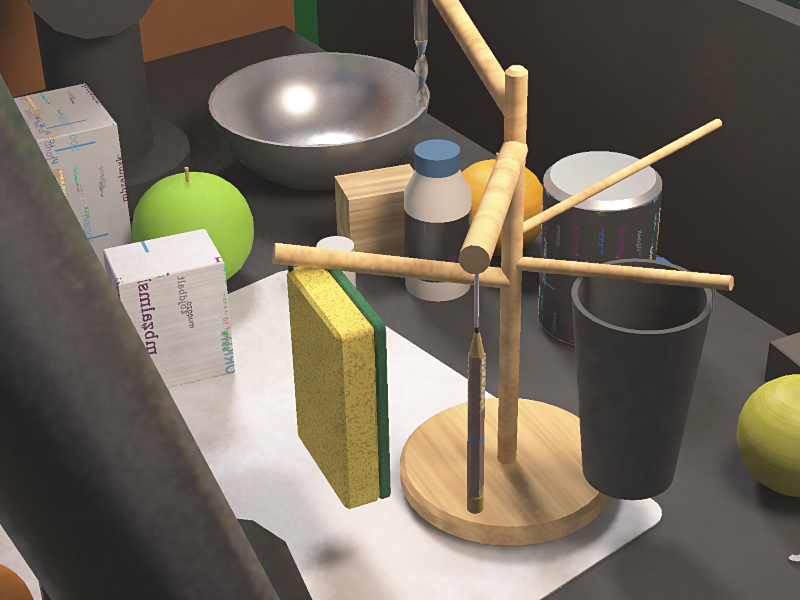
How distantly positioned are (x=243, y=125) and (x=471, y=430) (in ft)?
1.907

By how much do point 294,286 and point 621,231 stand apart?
24.7 cm

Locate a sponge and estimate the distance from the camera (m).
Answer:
(340, 383), 0.729 m

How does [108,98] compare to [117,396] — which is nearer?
[117,396]

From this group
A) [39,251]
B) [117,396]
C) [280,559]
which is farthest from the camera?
[280,559]

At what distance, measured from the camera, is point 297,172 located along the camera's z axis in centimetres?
110.3

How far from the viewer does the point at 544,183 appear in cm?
93.5

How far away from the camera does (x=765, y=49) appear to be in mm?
980

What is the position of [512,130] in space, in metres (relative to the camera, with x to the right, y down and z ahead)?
(0.055, -0.083, 0.734)

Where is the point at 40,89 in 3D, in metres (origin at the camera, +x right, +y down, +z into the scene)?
(-0.317, -0.186, 1.321)

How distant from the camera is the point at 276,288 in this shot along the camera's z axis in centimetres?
103.5

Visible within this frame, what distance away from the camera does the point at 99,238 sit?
100.8 centimetres

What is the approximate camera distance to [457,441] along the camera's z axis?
86.5cm

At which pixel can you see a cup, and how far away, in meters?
[635,377], 0.733 meters

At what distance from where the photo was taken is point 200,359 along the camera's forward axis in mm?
936

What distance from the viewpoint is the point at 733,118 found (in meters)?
1.026

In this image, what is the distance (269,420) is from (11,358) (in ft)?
1.613

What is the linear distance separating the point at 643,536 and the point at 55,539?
42.9cm

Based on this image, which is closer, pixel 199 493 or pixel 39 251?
pixel 39 251
